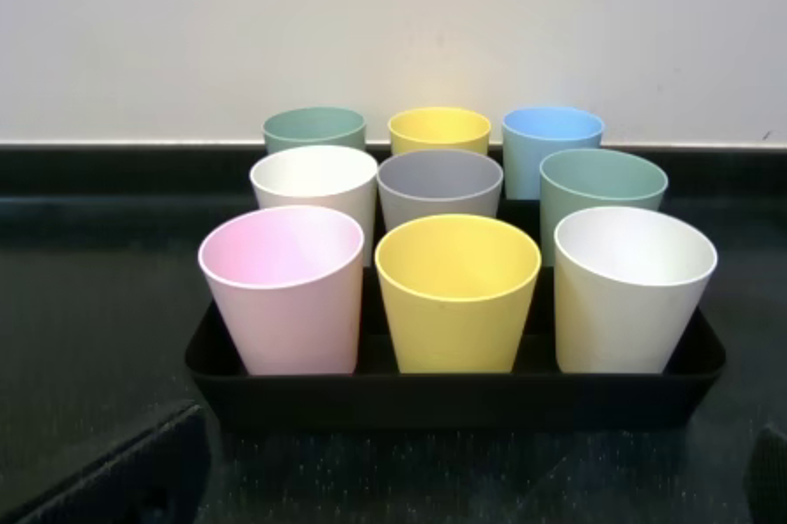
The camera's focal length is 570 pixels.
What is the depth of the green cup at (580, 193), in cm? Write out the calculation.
Physical size: about 7.7 cm
Edge pixels: (540, 215), (646, 159)
Size in the image = sqrt((646 - 540)^2 + (215 - 159)^2) = 120 px
Depth = focal length * physical size / size in the image = 570 * 7.7 / 120 = 36.6 cm
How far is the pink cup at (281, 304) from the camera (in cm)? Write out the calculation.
Physical size: about 8.3 cm
Edge pixels: (281, 207), (281, 374)
Size in the image = 374 - 207 = 167 px
Depth = focal length * physical size / size in the image = 570 * 8.3 / 167 = 28.3 cm
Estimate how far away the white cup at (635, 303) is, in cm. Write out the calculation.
Physical size: about 8.3 cm
Edge pixels: (635, 209), (635, 372)
Size in the image = 372 - 209 = 163 px
Depth = focal length * physical size / size in the image = 570 * 8.3 / 163 = 29.0 cm
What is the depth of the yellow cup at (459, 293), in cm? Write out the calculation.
Physical size: about 7.9 cm
Edge pixels: (457, 214), (461, 370)
Size in the image = sqrt((461 - 457)^2 + (370 - 214)^2) = 156 px
Depth = focal length * physical size / size in the image = 570 * 7.9 / 156 = 28.9 cm
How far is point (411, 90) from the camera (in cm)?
45.1
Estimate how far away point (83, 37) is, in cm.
42.8
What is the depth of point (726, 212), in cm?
49.2
